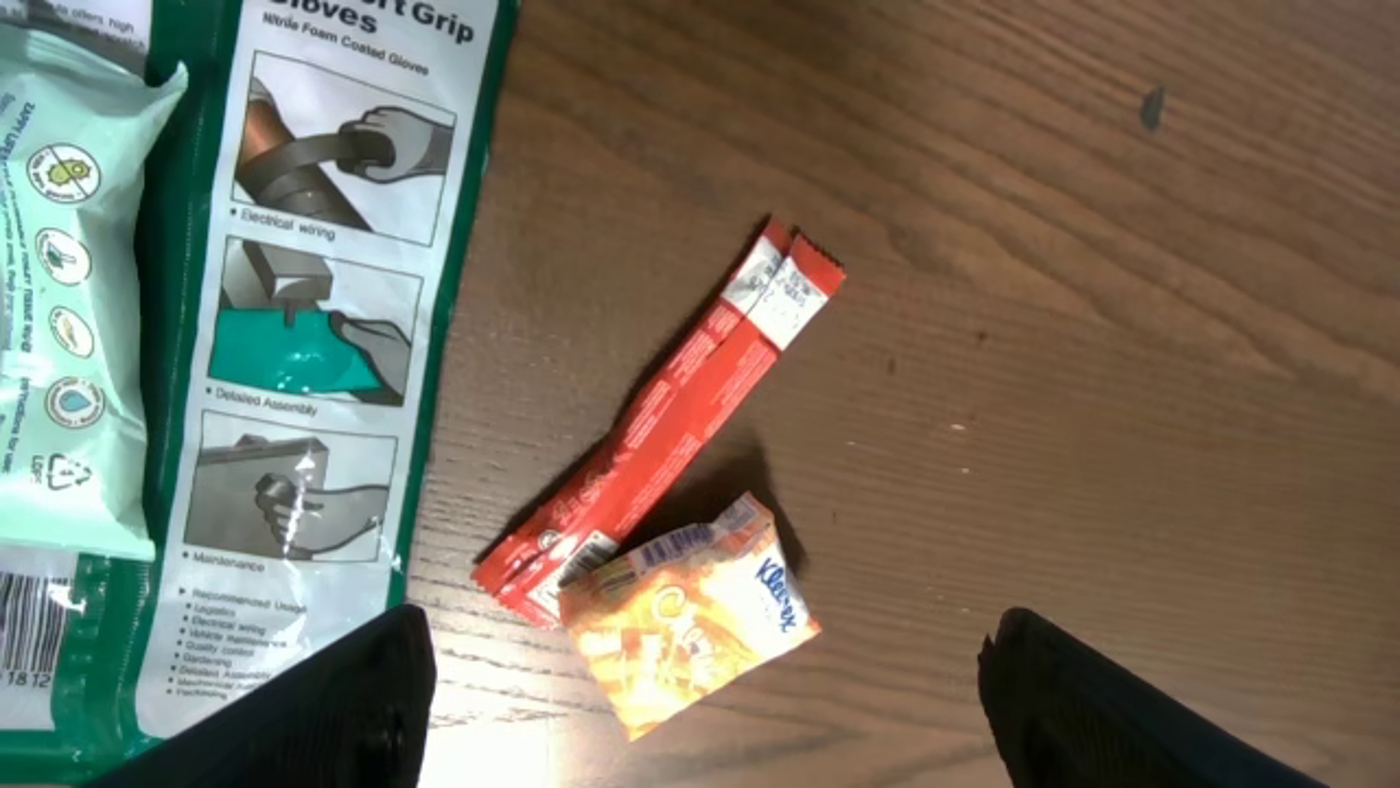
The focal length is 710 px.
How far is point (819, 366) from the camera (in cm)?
25.1
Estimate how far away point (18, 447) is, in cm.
16.9
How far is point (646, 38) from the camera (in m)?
0.22
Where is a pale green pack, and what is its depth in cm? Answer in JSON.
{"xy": [84, 117], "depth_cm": 15.5}
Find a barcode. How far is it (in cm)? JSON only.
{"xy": [31, 611], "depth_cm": 19.0}
